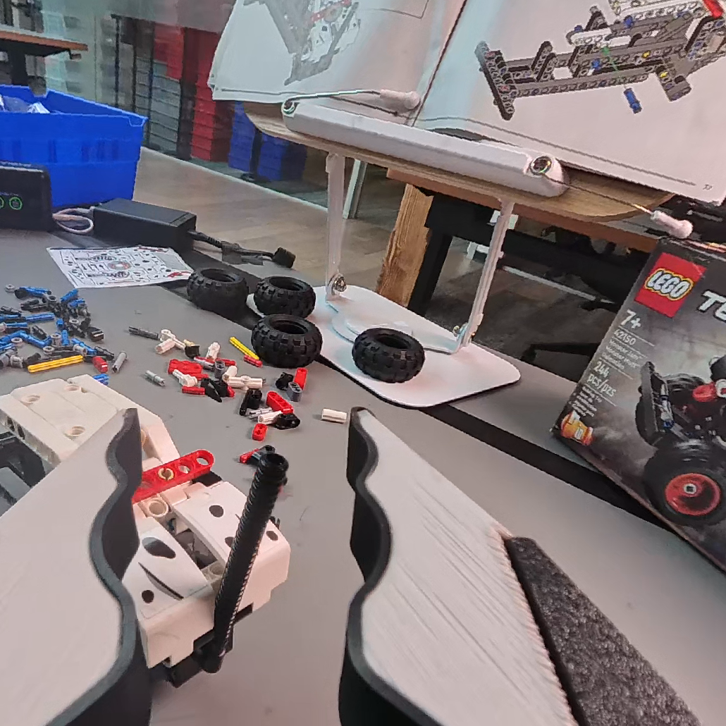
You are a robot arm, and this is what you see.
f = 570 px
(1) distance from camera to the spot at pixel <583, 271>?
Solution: ~72.0 inches.
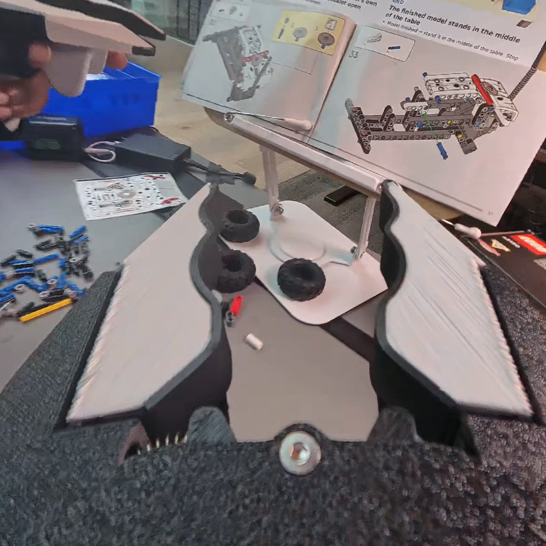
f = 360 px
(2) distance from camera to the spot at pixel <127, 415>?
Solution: ~2.6 inches.
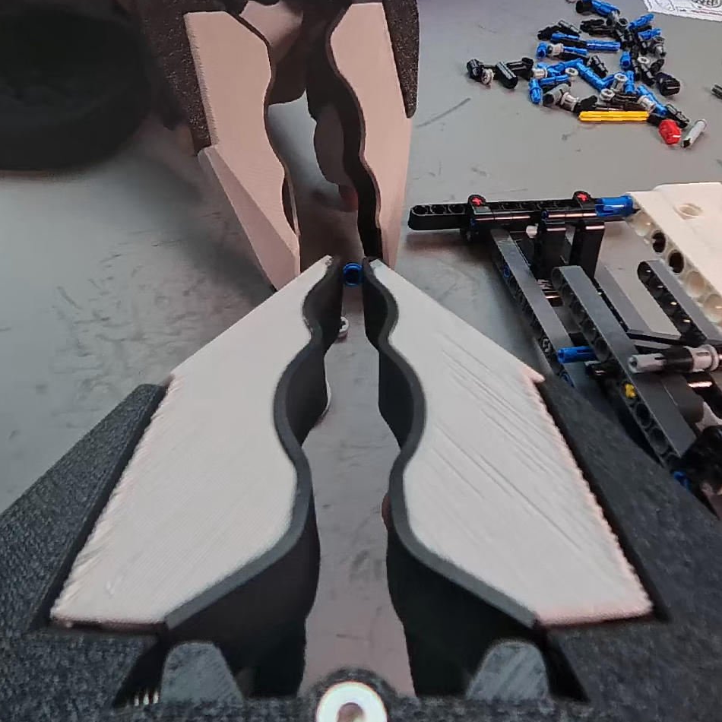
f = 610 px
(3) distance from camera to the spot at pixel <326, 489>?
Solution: ~7.5 inches.
